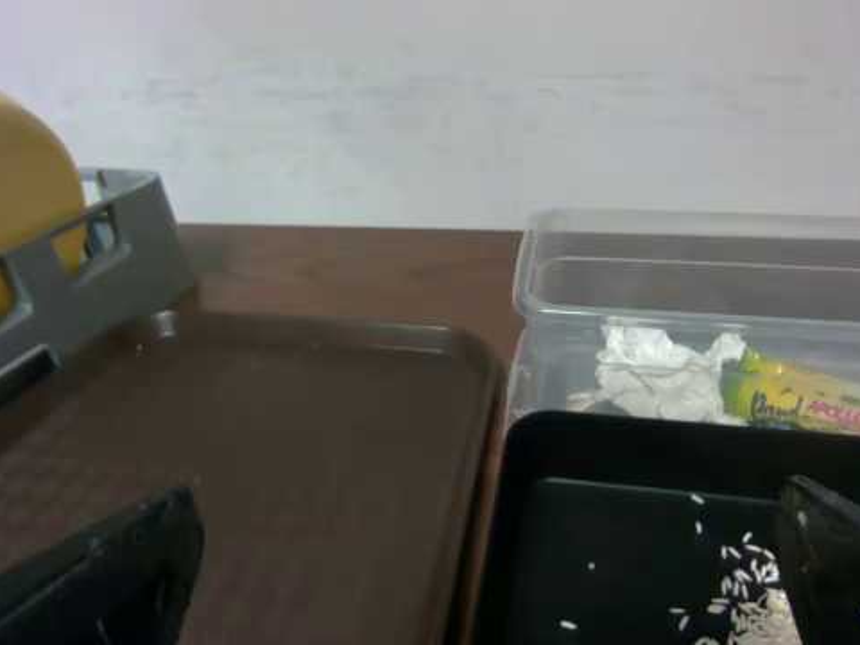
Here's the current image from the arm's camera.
With 30 centimeters more along my pointing direction, would I still be short of the black tray at pixel (x=601, y=561)? Reply YES or NO.
Answer: NO
Relative to my gripper, is the black tray at pixel (x=601, y=561) on the left or the right?
Answer: right
Would the jaws have to travel up or down in the wrist-cam image to be aimed directly at the black tray at pixel (x=601, y=561)?
Answer: down
